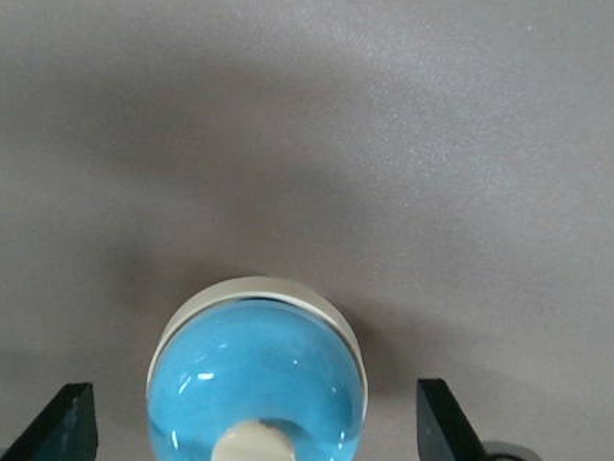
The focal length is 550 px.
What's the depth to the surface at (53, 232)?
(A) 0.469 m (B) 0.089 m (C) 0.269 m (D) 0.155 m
D
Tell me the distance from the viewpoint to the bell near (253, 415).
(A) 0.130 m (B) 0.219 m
A
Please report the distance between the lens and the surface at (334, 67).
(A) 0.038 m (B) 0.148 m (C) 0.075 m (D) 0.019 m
B
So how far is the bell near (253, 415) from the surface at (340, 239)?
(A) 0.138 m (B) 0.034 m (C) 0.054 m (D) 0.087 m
C
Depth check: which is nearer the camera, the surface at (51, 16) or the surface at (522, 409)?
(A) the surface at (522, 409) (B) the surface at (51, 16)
B
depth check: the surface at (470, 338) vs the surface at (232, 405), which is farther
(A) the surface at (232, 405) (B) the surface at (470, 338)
B
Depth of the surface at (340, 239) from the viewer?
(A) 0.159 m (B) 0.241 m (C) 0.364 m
A
